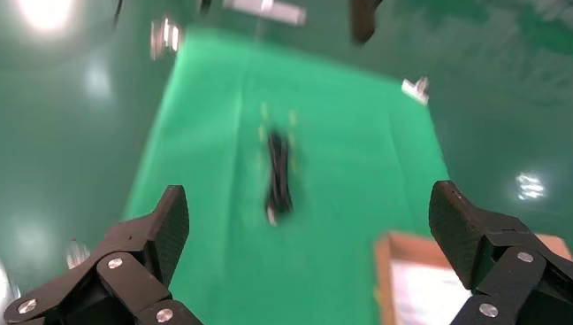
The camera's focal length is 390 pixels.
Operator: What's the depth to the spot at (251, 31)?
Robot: Somewhere near 71.5 cm.
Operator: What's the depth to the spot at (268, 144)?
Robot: Somewhere near 59.8 cm.
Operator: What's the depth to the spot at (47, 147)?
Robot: Somewhere near 47.1 cm.
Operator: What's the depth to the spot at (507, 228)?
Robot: Somewhere near 11.4 cm.
